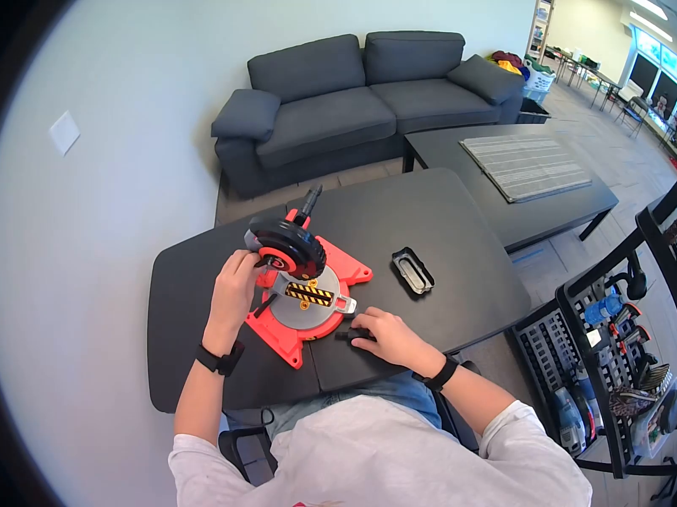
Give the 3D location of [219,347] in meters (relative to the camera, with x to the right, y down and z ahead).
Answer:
(-0.184, 0.138, 0.345)

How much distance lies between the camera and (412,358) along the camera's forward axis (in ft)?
1.22

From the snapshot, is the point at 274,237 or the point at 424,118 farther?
the point at 424,118

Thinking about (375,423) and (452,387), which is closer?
(452,387)

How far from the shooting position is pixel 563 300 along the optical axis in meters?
0.58

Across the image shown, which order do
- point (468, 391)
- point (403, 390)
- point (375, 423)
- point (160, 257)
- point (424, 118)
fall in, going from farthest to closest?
point (424, 118) > point (160, 257) > point (403, 390) > point (375, 423) > point (468, 391)

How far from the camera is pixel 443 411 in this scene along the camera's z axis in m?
0.51

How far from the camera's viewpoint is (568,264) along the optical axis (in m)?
1.07

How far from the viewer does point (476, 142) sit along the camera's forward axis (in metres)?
1.06

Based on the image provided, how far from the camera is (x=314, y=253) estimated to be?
0.37m

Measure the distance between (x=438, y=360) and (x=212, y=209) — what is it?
133.8cm

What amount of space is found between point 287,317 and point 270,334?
48 mm

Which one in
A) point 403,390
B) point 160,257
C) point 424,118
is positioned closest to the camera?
point 403,390

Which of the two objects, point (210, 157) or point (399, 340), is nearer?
point (399, 340)

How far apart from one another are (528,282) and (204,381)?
4.549 ft

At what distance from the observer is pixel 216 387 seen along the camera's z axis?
0.33 m

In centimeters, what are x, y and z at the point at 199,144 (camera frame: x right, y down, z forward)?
(-69.5, -52.6, 106.4)

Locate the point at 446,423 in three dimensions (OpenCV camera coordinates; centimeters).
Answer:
(24.5, 41.6, 49.3)

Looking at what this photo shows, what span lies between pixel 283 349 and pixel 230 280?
0.599 feet

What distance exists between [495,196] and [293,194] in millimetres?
1064

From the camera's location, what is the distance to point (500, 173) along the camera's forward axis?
93.1 centimetres

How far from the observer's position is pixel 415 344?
38.5cm

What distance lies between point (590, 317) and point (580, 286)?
0.381 ft
